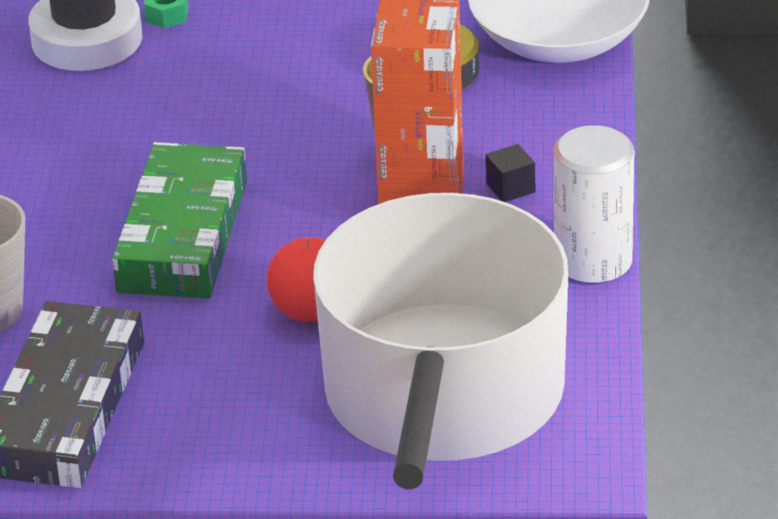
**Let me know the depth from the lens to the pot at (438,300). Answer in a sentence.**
The pot at (438,300) lies at roughly 2.48 metres from the camera.

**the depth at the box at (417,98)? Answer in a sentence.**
The distance from the camera to the box at (417,98) is 2.48 metres.

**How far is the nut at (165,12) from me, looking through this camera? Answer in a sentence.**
The nut at (165,12) has a depth from the camera of 2.82 metres.

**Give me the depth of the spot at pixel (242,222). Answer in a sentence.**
The z-distance from the camera to the spot at pixel (242,222) is 2.58 metres.

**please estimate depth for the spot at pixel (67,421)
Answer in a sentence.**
Judging by eye, the spot at pixel (67,421) is 2.33 metres from the camera.

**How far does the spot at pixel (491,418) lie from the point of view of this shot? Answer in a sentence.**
The estimated depth of the spot at pixel (491,418) from the camera is 2.31 metres.

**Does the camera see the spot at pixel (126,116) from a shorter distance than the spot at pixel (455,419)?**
No.

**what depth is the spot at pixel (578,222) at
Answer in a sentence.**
From where the picture was taken, the spot at pixel (578,222) is about 2.46 metres away.

